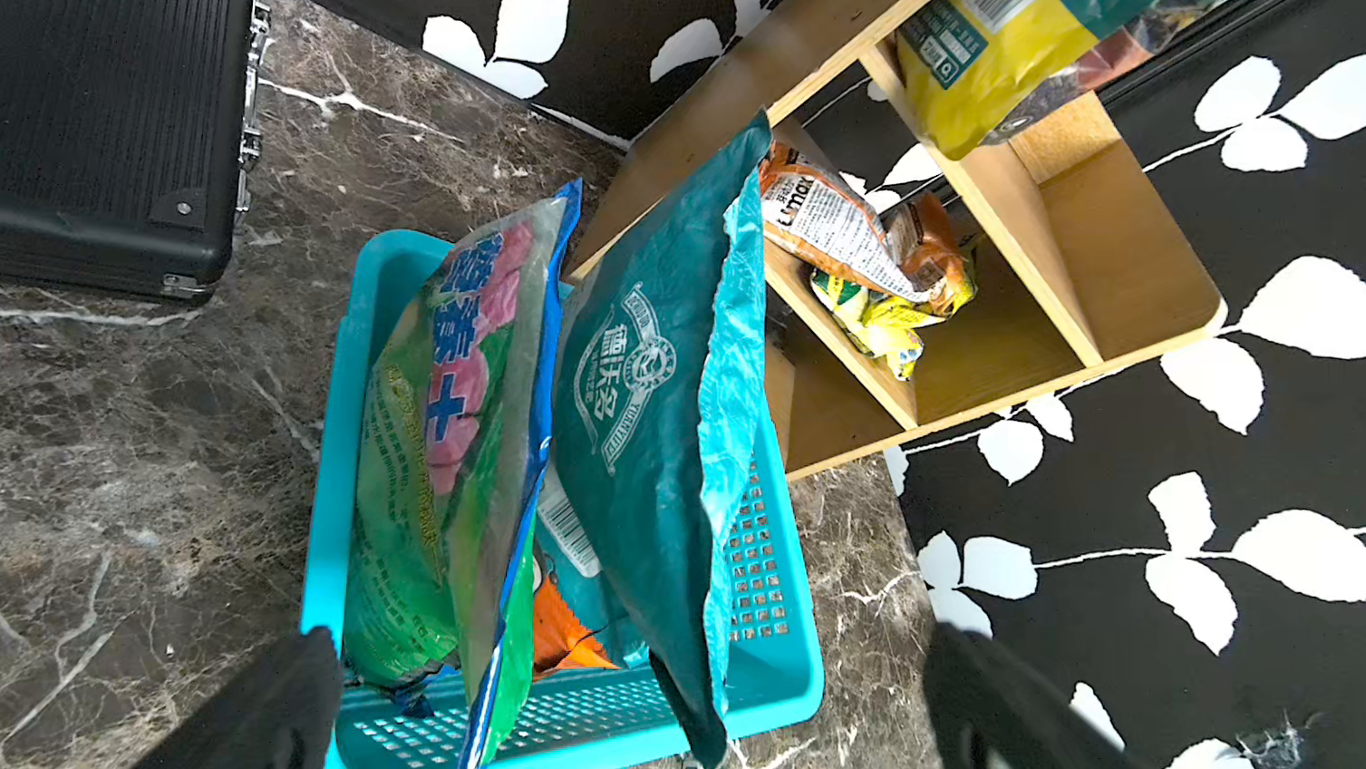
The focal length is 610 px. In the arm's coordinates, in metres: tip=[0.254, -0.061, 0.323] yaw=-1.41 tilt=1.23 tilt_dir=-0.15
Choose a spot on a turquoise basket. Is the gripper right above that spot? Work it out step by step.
Turquoise basket: at (593, 723)
Spot straight below the gripper: (209, 752)
Error right in the picture ≈ 0.166 m
Error up in the picture ≈ 0.015 m
Picture right, in the arm's axes = (cos(yaw), sin(yaw)) = (cos(-1.41), sin(-1.41)) = (0.160, -0.987)
Picture up, in the arm's axes = (-sin(yaw), cos(yaw)) = (0.987, 0.160)
Move = error right * picture right + error up * picture up = 0.166 * (0.160, -0.987) + 0.015 * (0.987, 0.160) = (0.041, -0.161) m
Goal = tip + move = (0.254, -0.061) + (0.041, -0.161) = (0.295, -0.222) m
Distance to move = sqrt(0.041^2 + (-0.161)^2) = 0.166 m
Lined up (within 0.02 m)? 0.166 >= 0.02, so no
